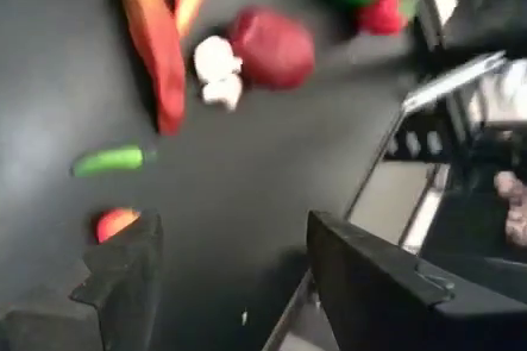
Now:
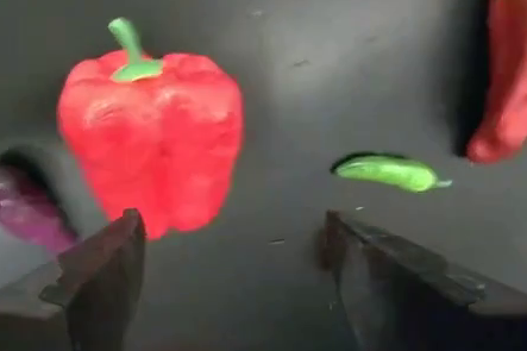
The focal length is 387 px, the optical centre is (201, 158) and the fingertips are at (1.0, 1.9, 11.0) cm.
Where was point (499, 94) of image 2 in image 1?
[156, 87]
